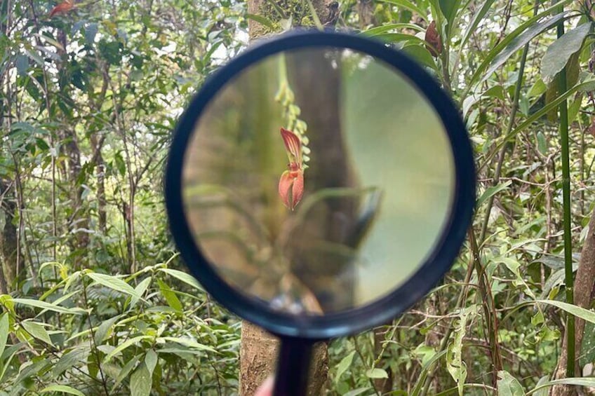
In this image, is the black plastic rim narrower than 0.18 meters?
(A) No (B) Yes
(B) Yes
Next: overall length of the orange orchid flower near x=293, y=172. Use m.
0.026 meters
